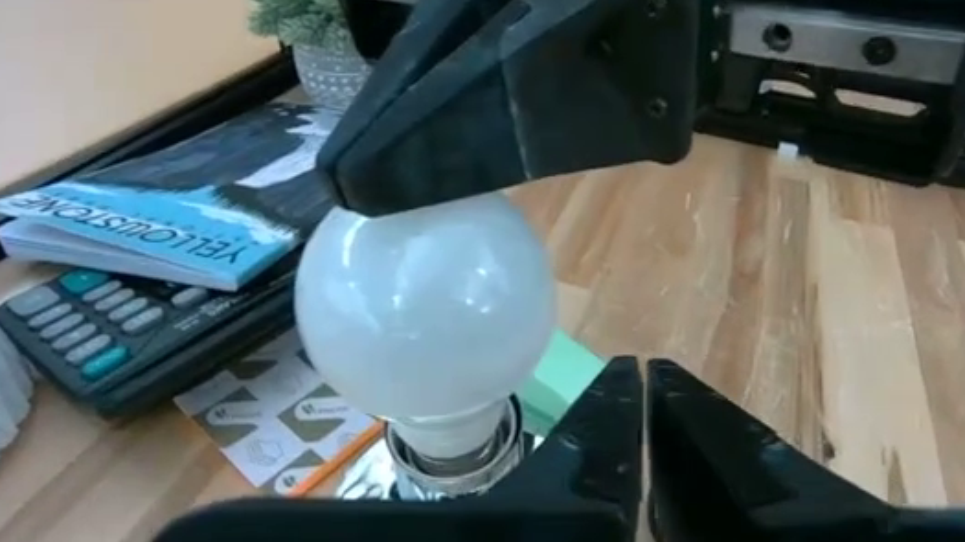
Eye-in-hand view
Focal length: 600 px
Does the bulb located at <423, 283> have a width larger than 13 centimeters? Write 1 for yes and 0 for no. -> 0
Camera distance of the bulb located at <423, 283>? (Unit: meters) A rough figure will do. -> Approx. 0.12 meters
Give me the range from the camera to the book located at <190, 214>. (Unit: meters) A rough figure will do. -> Approx. 0.31 meters
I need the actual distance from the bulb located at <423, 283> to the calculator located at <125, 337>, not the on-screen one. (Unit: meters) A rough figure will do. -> Approx. 0.21 meters
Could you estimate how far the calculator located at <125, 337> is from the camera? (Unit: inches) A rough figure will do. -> Approx. 10 inches
